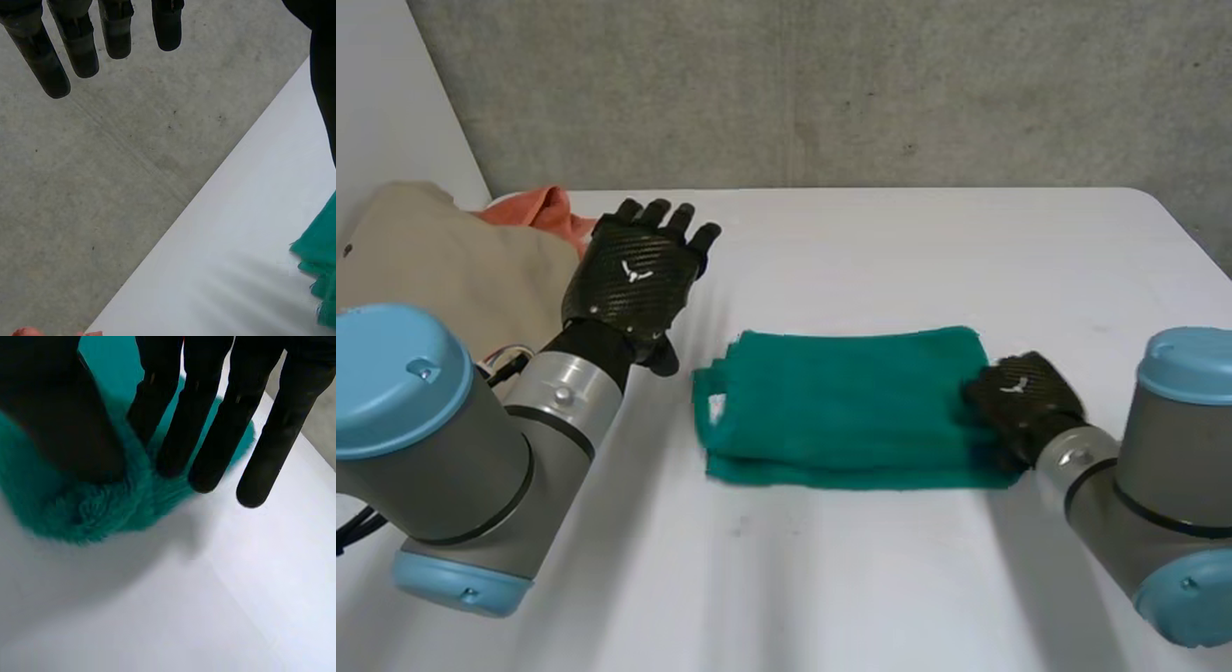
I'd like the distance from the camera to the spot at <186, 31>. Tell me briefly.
The camera is separated from the spot at <186, 31> by 73.6 centimetres.
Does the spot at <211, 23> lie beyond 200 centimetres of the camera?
No
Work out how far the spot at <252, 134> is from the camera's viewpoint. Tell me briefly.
In this image, the depth of the spot at <252, 134> is roughly 71.8 centimetres.
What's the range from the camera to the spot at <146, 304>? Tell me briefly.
Along the camera's viewing axis, the spot at <146, 304> is 49.3 centimetres out.
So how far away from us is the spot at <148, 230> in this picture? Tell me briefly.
Looking through the camera, the spot at <148, 230> is about 67.4 centimetres away.
